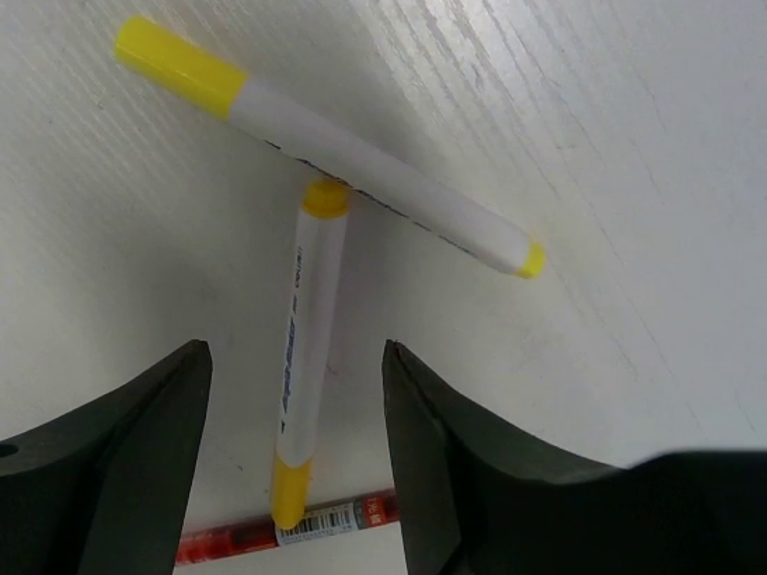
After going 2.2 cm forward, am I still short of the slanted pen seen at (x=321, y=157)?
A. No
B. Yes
B
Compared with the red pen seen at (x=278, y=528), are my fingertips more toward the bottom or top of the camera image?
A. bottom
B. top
B
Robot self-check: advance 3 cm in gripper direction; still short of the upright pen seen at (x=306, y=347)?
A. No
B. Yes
A
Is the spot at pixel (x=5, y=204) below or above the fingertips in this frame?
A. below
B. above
B
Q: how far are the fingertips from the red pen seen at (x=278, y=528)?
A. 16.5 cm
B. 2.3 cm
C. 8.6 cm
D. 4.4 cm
C
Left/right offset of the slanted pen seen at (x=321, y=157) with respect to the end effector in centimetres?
0.7 cm right
